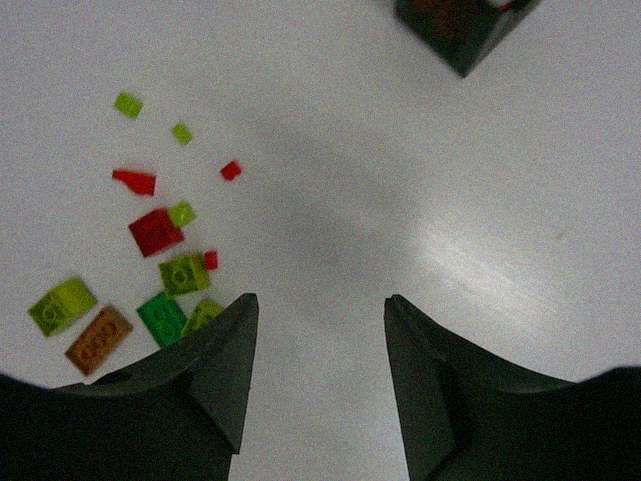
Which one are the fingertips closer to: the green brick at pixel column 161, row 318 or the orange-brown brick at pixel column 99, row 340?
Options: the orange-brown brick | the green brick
the green brick

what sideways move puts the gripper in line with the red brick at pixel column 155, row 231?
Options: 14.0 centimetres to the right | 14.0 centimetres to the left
14.0 centimetres to the left

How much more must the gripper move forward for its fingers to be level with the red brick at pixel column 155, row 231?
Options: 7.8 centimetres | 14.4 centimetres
14.4 centimetres

